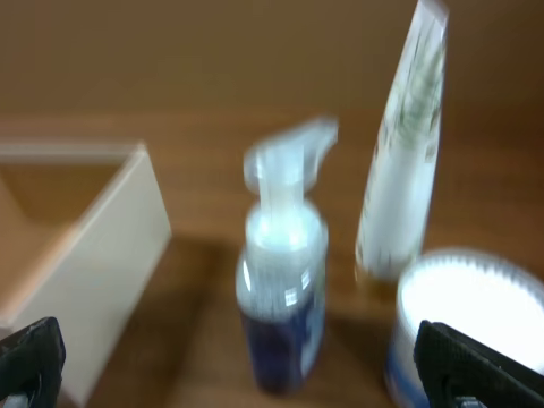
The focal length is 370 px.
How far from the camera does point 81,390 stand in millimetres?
244

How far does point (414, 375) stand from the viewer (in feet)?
0.684

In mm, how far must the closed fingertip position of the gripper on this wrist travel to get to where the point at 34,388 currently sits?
50

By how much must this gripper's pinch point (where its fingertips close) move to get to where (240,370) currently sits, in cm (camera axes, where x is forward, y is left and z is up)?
(17.1, 1.7, -8.6)

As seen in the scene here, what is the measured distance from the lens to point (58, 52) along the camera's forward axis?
59.9cm

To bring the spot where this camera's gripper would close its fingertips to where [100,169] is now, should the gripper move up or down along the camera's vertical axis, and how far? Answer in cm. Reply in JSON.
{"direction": "up", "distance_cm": 6.8}

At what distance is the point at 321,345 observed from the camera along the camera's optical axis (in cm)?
27.8

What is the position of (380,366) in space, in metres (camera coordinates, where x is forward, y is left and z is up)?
(0.263, -0.076, -0.114)

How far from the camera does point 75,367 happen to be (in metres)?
0.237

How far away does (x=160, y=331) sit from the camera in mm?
294

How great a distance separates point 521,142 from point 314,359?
40.6cm

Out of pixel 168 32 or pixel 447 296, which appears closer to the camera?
pixel 447 296

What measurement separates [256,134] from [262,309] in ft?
1.294

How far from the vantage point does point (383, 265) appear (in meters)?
0.280

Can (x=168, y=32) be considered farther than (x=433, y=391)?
Yes

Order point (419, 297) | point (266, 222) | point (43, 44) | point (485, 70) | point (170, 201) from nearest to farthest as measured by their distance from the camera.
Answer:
point (266, 222)
point (419, 297)
point (170, 201)
point (485, 70)
point (43, 44)

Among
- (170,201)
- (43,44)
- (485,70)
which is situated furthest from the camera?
(43,44)

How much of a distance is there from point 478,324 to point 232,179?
32.2 cm

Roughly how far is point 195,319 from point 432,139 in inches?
8.72

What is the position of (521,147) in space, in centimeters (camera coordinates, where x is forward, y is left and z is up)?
(47.4, -31.0, 7.0)

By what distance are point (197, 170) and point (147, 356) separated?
0.263 metres

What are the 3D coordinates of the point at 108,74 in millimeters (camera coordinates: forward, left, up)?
(613, 282, 224)

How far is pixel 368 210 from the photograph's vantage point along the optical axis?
0.264 metres

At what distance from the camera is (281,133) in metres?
0.548

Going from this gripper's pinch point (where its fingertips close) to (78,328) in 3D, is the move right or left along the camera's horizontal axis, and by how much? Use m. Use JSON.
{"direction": "left", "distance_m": 0.124}

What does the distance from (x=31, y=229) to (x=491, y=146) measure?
0.567 meters
